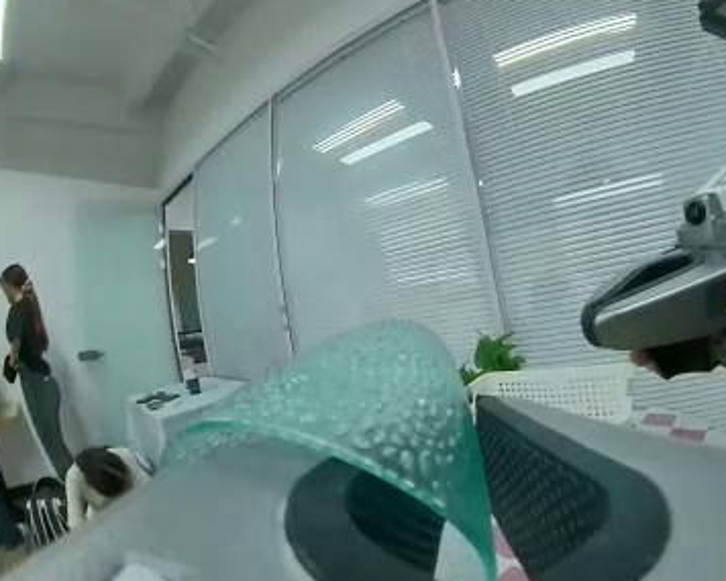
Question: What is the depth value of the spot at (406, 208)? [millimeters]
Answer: Its depth is about 1169 millimeters.

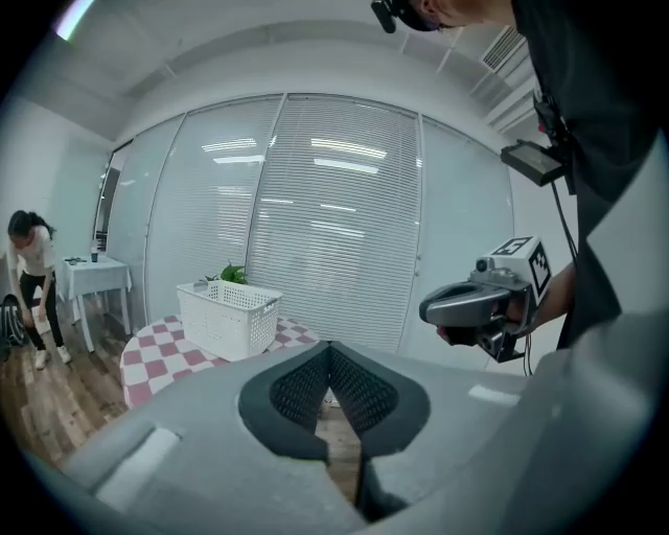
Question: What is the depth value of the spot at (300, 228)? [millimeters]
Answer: Its depth is about 982 millimeters.

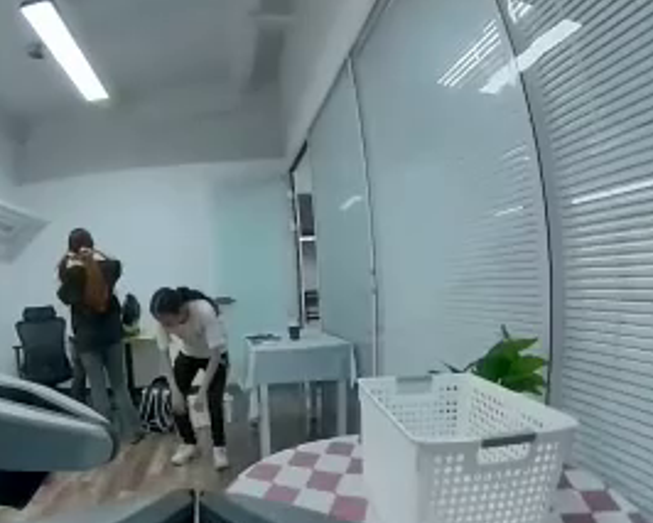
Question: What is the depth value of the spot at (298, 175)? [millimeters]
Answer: Its depth is about 4141 millimeters.

